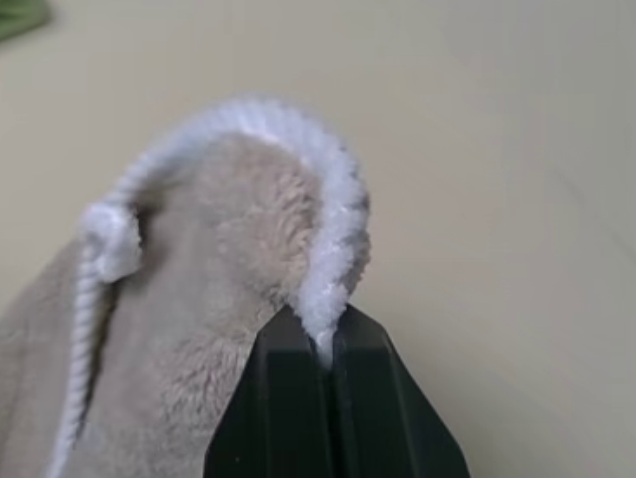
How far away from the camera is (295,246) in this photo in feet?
0.429

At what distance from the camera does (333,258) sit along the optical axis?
0.118 m

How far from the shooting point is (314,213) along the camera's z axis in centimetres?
13.0

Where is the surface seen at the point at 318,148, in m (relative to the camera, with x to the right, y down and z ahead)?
(0.000, -0.017, 0.132)

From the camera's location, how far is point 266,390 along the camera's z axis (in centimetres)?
9.6

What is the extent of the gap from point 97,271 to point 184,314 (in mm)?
27

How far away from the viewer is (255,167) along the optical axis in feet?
0.455

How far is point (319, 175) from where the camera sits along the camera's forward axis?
130 mm

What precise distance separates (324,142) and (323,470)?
67mm

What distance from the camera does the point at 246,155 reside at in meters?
0.140

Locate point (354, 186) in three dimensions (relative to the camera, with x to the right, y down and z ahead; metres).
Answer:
(0.006, -0.009, 0.125)

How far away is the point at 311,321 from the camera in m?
0.115

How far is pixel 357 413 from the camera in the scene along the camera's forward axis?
9.3 centimetres

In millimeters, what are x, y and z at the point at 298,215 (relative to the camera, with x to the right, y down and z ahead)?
(-4, -4, 132)
